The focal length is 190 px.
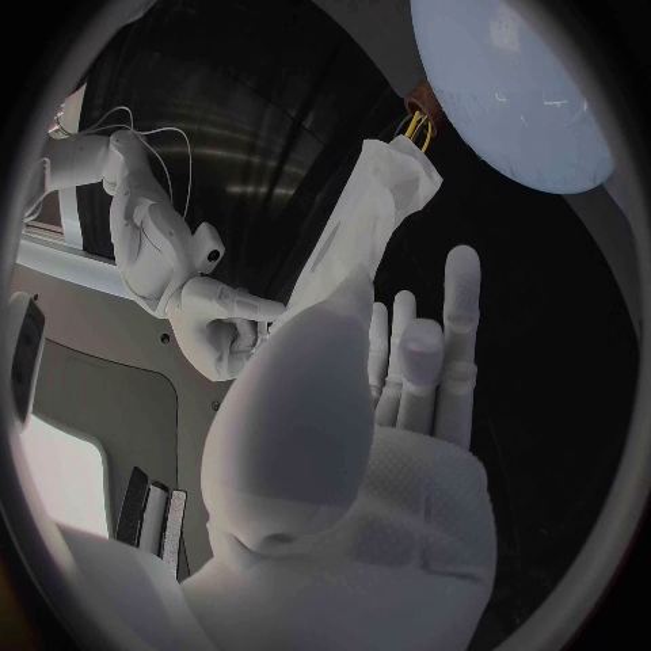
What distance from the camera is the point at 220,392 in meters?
1.108

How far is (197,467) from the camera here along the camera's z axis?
32.80 inches
